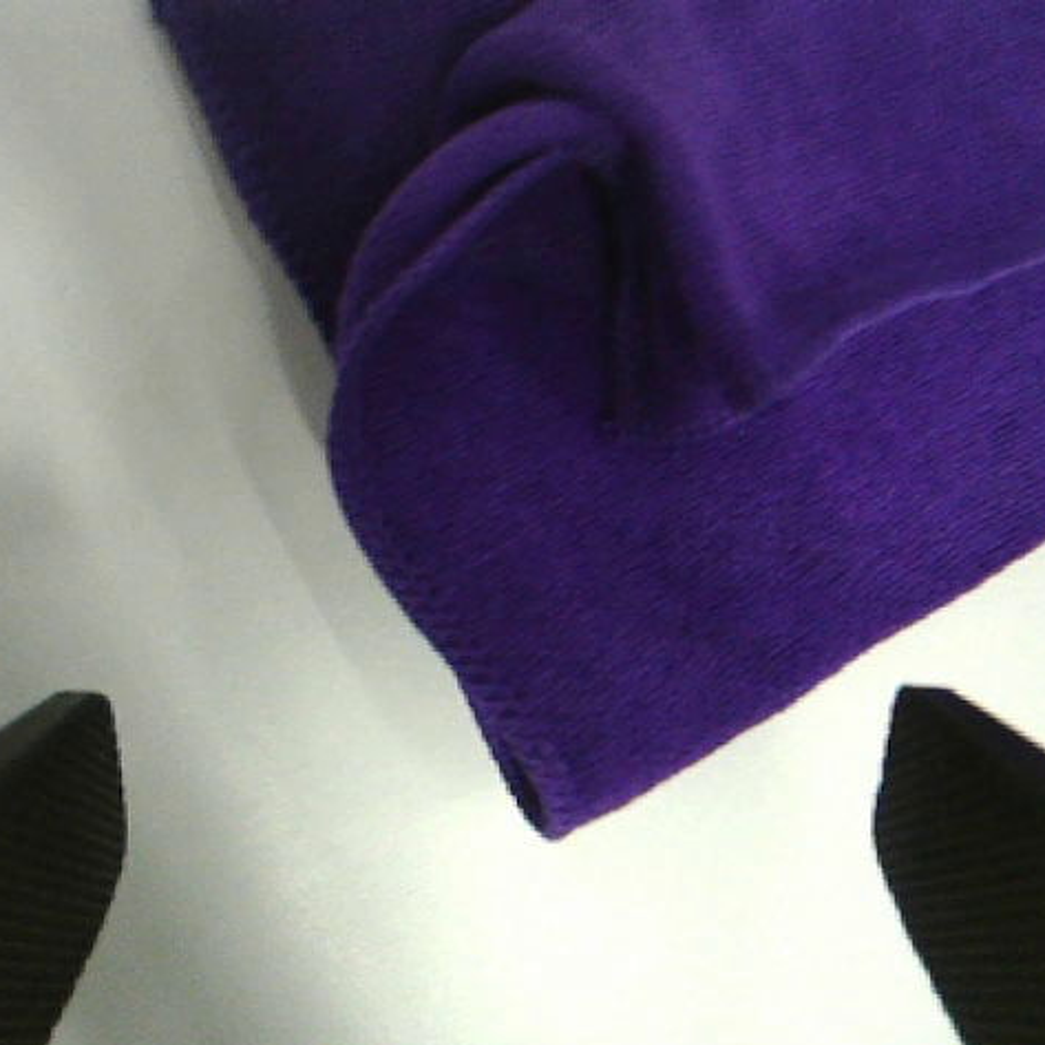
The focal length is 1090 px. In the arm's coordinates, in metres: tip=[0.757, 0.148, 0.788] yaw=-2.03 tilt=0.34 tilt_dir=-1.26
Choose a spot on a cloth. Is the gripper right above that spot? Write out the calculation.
Cloth: at (743, 321)
Going straight down, the gripper lands at: (425, 659)
Error right in the picture ≈ 0.043 m
Error up in the picture ≈ 0.050 m
Picture right, in the arm's axes = (cos(yaw), sin(yaw)) = (cos(-2.03), sin(-2.03)) = (-0.443, -0.896)
Picture up, in the arm's axes = (-sin(yaw), cos(yaw)) = (0.896, -0.443)
Move = error right · picture right + error up · picture up = 0.043 · (-0.443, -0.896) + 0.050 · (0.896, -0.443) = (0.026, -0.061) m
New position = tip + move = (0.757, 0.148) + (0.026, -0.061) = (0.783, 0.087) m
Distance to move = √(0.026² + (-0.061)²) = 0.066 m
Lined up (within 0.02 m)? 0.066 ≥ 0.02, so no
